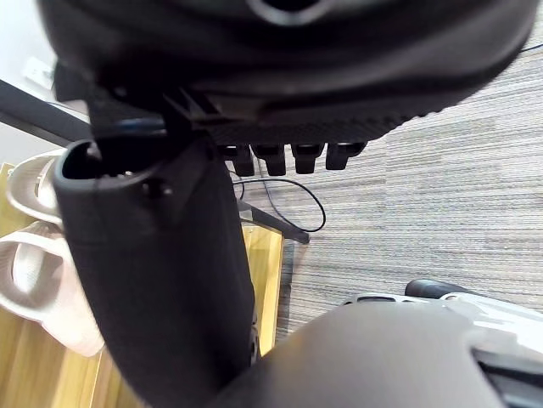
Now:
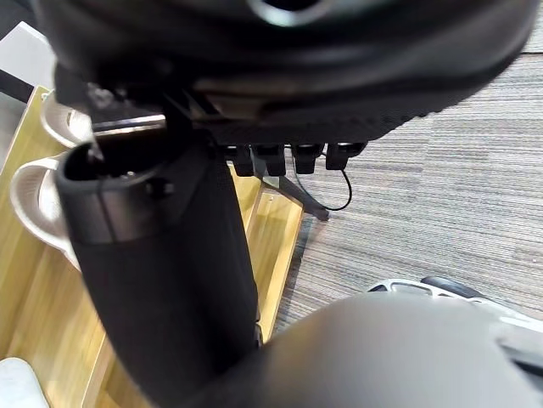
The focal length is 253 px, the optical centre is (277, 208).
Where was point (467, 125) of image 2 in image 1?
[416, 135]
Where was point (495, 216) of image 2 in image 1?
[460, 212]
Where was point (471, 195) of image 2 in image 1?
[434, 196]
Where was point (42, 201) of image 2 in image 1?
[16, 274]
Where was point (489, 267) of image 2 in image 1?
[466, 261]
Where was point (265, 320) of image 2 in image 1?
hidden
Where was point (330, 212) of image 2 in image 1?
[310, 234]
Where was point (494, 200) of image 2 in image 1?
[455, 197]
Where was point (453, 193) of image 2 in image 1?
[417, 197]
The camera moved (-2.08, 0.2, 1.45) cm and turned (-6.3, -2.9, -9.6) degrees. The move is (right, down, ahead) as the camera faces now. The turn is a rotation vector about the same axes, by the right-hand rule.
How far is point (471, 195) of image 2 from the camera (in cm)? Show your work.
In image 1: (434, 196)
Lens distortion: small
Corrected for the turn = (434, 196) rotated by (6.3, 2.9, 9.6) degrees = (455, 196)
Parallax in x = 455 - 471 = -16 px
Pixels from centre = 455 - 277 = 178 px
Depth = (focal length × move right - pixels from centre × move ahead) / parallax = (253 × (-2.08) - 178 × 1.45) / (-16) = (-526.24 - 258.1) / (-16) = -784.34 / (-16) = 49.0 cm
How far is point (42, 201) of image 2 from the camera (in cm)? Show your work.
In image 1: (16, 274)
Lens distortion: too large to triangulate
Depth by eye ≈ 27.0 cm
